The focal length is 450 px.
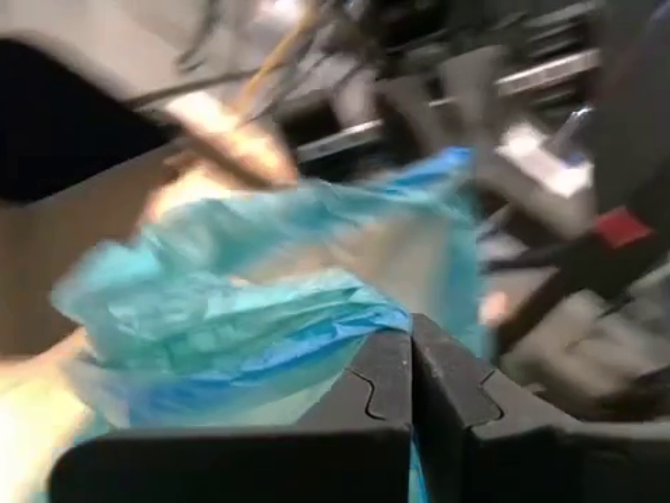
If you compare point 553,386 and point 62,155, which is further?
point 553,386

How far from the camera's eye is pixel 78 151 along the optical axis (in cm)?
48.4

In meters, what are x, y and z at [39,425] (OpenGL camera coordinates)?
(-0.276, -0.163, -0.440)

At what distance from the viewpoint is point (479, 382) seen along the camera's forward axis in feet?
0.224

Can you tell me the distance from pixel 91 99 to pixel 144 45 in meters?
2.762

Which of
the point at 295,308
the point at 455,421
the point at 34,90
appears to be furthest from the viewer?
the point at 34,90

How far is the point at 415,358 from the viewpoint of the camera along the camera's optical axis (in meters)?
0.082

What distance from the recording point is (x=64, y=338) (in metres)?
0.468

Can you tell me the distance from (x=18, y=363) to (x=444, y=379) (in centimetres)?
52.6

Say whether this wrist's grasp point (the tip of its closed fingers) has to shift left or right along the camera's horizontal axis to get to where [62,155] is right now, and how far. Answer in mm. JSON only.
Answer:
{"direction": "left", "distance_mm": 295}

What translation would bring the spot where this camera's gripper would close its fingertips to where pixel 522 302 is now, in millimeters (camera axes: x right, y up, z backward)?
(276, -60, -579)

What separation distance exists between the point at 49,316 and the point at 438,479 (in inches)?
18.44

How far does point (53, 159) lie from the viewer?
47.9 cm

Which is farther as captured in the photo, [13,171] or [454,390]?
[13,171]

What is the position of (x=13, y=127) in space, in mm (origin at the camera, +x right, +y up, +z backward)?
(-310, 120, -459)

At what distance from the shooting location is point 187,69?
9.386 feet

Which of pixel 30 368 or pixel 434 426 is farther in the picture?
pixel 30 368

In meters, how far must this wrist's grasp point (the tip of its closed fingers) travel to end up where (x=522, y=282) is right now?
0.632

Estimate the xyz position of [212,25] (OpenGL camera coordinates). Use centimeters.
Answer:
(-80.2, 149.1, -305.6)

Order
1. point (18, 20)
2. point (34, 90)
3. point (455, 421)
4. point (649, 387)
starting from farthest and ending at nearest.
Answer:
1. point (18, 20)
2. point (649, 387)
3. point (34, 90)
4. point (455, 421)

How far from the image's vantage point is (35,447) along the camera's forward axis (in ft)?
1.398

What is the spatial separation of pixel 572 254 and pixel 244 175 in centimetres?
57.0

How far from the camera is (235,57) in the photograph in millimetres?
3082

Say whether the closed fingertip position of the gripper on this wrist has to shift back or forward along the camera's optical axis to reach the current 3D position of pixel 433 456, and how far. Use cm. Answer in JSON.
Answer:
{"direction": "back", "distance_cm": 3.3}

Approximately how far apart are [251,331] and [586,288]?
2.072ft

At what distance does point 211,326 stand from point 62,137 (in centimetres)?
44.4

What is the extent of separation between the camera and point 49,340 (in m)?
0.463
